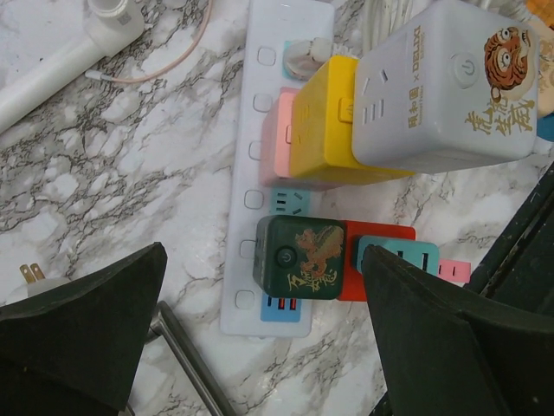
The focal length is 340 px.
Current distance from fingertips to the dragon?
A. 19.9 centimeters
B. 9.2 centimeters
B
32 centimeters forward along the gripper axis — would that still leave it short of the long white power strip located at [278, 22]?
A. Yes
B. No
B
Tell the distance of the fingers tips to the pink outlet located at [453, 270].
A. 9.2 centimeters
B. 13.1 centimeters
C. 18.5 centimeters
C
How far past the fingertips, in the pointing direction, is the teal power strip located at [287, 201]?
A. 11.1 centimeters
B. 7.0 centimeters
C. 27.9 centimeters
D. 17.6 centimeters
A
